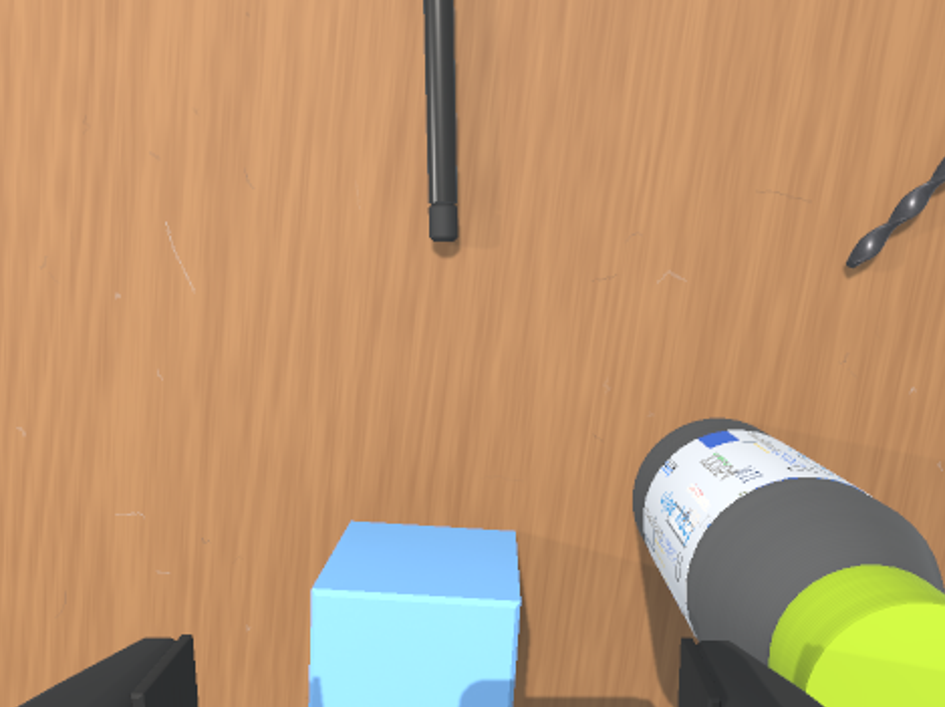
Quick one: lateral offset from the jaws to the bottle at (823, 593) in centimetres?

Right by 5.7 cm.

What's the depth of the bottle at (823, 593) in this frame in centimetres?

About 10.9 cm.

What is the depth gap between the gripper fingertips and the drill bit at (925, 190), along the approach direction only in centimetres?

About 9.4 cm.

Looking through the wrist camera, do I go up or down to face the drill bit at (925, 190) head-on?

Up.

